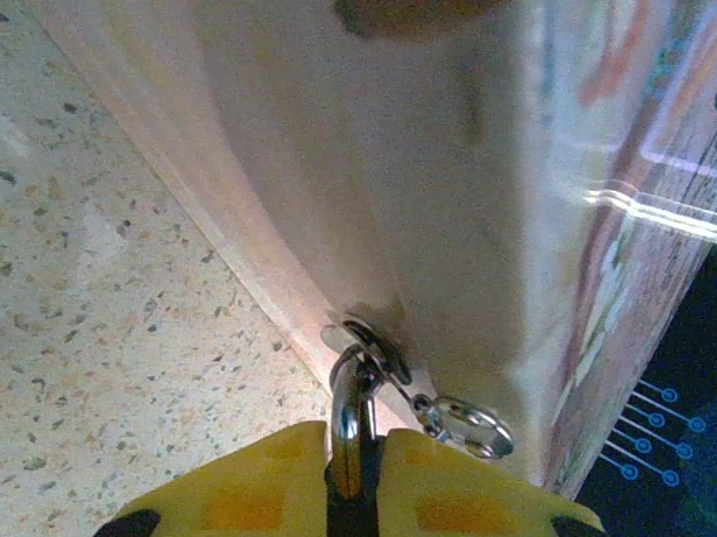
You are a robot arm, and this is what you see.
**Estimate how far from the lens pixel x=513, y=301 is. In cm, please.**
About 6.7cm from the camera.

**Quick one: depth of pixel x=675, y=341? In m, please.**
Close to 0.705m.

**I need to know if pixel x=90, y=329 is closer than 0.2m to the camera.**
Yes.

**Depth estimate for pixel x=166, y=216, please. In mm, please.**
Maybe 116mm.

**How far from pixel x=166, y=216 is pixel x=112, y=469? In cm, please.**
Around 6.7cm.

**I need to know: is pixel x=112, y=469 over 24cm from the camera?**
No.

